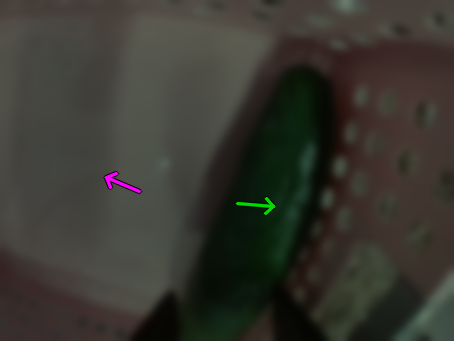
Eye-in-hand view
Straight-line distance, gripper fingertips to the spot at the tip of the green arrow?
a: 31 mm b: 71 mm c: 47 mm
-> c
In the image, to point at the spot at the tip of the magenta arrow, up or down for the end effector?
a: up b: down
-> a
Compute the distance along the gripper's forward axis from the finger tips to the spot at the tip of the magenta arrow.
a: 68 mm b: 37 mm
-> b
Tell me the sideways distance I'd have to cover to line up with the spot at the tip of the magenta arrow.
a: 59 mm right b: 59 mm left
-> b
